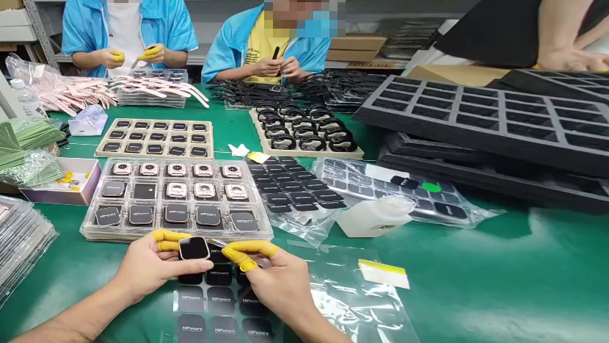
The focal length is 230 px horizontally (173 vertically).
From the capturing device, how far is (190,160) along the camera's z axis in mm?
478

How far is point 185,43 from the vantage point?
94.3 centimetres

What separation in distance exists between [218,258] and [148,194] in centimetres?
18.2

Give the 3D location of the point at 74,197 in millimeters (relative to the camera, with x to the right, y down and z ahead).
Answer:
(-373, 56, 299)

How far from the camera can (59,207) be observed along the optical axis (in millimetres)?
283

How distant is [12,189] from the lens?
0.26m

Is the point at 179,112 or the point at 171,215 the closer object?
the point at 171,215

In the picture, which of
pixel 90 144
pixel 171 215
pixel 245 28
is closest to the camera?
pixel 171 215

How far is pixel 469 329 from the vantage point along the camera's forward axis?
464mm

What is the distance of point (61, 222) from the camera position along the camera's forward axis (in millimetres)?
274

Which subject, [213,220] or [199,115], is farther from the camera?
[199,115]

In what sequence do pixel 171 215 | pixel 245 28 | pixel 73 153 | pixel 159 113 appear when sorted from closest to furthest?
1. pixel 171 215
2. pixel 73 153
3. pixel 159 113
4. pixel 245 28

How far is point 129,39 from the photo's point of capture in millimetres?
801

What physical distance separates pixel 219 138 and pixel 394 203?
1.354 feet

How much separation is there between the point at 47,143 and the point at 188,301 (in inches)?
18.51

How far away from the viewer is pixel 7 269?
0.15m

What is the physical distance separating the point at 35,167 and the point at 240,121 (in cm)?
61.3

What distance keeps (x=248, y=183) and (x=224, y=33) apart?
93.9 cm

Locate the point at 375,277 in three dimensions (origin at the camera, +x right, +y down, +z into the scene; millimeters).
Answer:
(99, 215, 467)

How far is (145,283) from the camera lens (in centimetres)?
22.1

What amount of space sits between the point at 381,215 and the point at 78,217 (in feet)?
1.65

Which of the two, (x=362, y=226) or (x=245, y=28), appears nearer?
(x=362, y=226)

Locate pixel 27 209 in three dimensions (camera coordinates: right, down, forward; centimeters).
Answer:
(-32.5, 6.0, 17.7)
